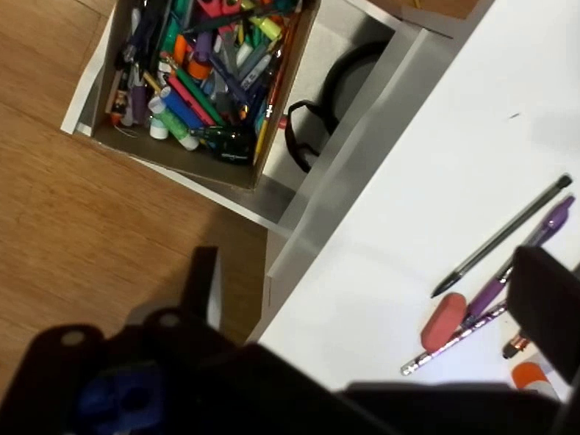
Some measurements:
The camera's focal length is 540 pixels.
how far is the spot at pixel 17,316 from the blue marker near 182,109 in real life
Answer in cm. 102.6
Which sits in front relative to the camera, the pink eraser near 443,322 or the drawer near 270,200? pink eraser
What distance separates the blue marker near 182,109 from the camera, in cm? 63.3
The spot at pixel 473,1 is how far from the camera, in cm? 106.3
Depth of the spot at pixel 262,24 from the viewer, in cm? 62.2
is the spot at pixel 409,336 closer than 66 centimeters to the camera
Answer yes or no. Yes
